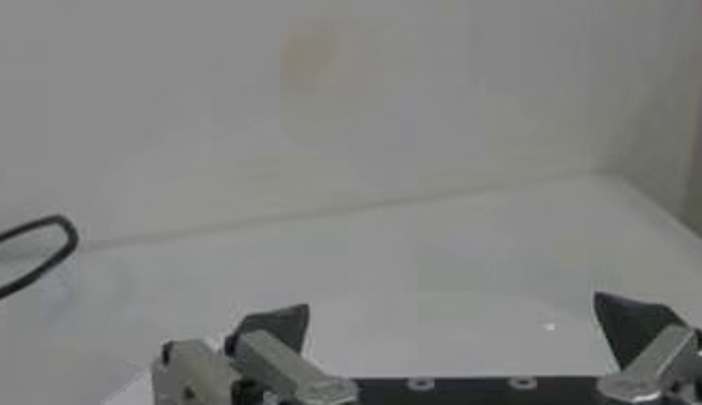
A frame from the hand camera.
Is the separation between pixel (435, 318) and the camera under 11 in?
No
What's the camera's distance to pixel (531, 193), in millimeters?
It's about 627 mm away.
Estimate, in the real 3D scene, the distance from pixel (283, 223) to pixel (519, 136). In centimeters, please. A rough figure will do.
About 23 cm apart.
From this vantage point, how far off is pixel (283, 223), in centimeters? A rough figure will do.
64 cm.
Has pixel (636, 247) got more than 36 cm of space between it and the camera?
Yes
